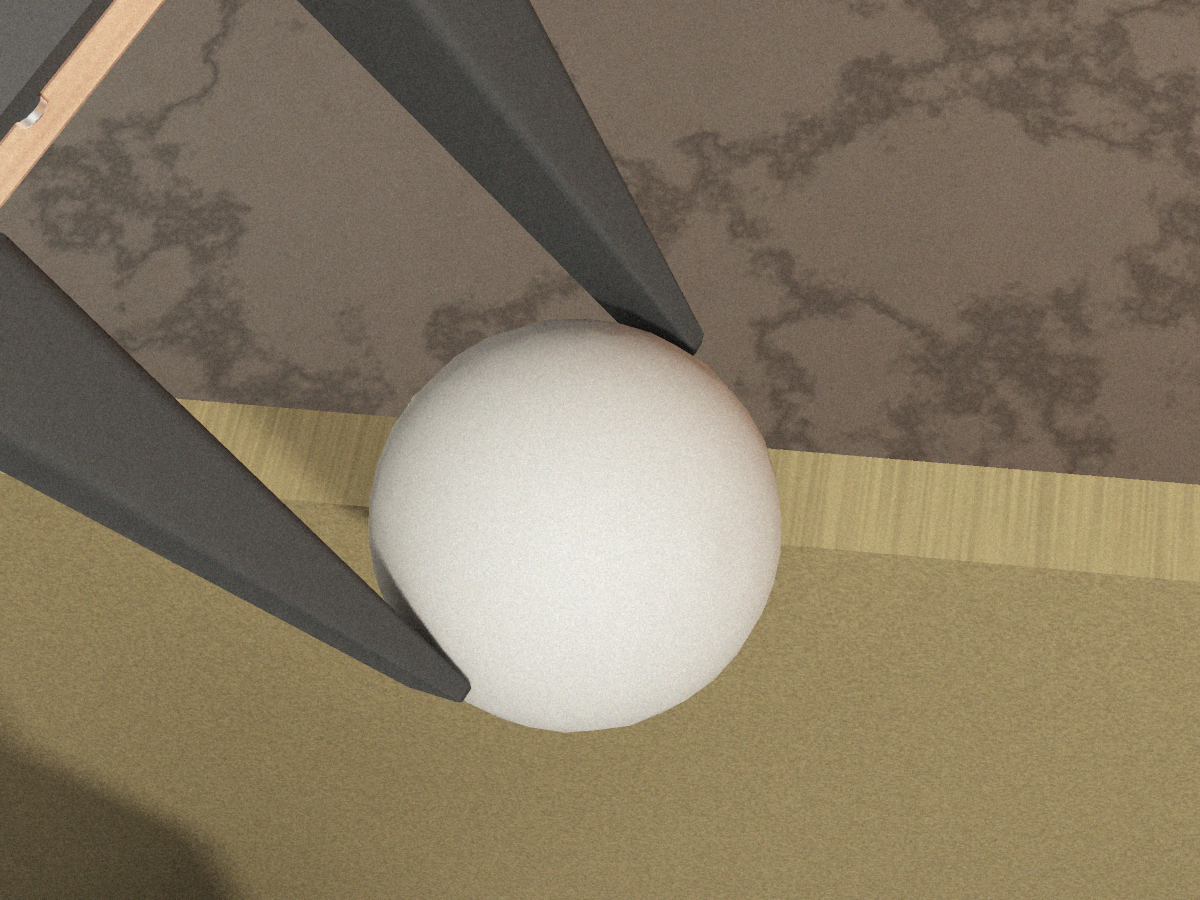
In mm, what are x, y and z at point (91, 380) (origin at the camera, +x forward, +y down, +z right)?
(348, -9, -68)

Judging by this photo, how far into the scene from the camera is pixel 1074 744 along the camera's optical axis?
20.02 inches

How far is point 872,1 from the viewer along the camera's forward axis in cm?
183.9

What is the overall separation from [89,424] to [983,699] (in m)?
0.21

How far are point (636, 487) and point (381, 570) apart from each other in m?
0.05

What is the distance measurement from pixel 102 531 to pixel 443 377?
118 millimetres

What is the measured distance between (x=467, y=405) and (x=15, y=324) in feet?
0.27

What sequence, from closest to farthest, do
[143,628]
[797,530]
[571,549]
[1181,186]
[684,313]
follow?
[571,549] < [684,313] < [797,530] < [143,628] < [1181,186]

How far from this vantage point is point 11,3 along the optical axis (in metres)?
0.34

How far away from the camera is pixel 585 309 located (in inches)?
67.47

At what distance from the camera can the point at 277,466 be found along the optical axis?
483 mm

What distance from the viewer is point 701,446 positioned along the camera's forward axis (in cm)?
39.8

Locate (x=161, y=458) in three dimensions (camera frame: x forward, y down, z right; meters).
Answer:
(0.357, 0.001, -0.060)

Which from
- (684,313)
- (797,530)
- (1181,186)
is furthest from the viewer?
(1181,186)

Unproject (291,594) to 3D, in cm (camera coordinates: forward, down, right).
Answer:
(37.7, 2.1, -4.5)

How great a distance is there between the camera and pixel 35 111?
13.50 inches

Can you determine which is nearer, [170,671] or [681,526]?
[681,526]

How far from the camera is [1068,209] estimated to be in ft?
5.64

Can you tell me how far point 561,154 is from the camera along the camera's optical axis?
397 millimetres

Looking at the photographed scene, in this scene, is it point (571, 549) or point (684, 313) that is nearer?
point (571, 549)

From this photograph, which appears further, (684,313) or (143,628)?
(143,628)

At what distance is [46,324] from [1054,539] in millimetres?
195

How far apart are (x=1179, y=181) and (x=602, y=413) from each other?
1395 millimetres
